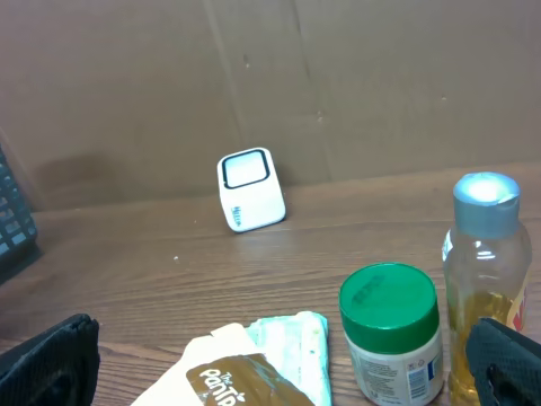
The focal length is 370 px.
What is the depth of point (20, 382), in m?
0.068
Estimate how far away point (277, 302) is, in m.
0.390
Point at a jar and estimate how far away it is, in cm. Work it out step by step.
Pixel: (389, 298)
Edge pixels: (347, 341), (439, 329)
Apparent size = sqrt((439 - 347)^2 + (341 - 329)^2) = 93 px
Actual size: about 5.9 cm
Depth = focal length * actual size / apparent size = 370 * 5.9 / 93 = 23.5 cm
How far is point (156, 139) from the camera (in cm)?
72.1
